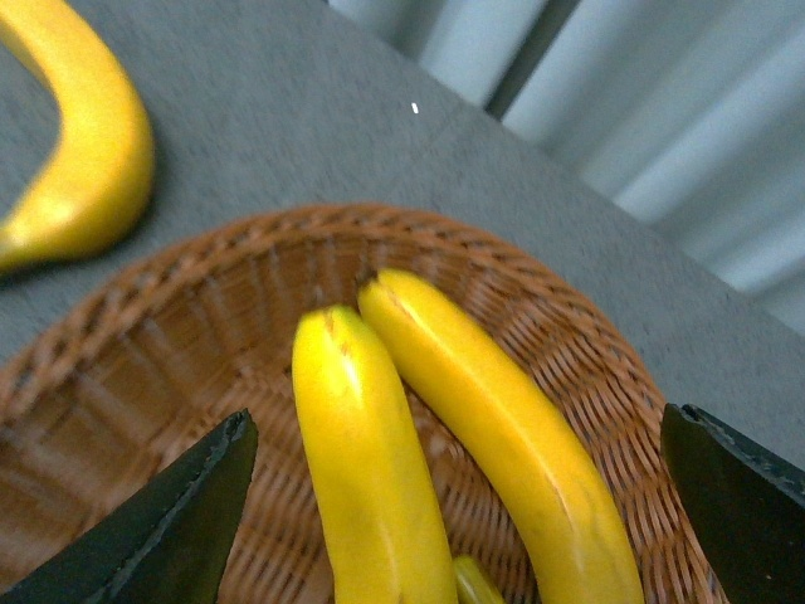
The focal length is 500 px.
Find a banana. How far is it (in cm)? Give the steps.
Pixel: (555, 493)
Opposite edges: (476, 458), (556, 408)
Apparent size = sqrt((556 - 476)**2 + (458 - 408)**2) = 94 px
True size ~ 4.2 cm
Distance = focal length * true size / apparent size = 500 * 4.2 / 94 = 22.3 cm
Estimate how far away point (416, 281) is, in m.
0.226
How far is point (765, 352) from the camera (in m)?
0.402
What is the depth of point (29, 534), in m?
0.155
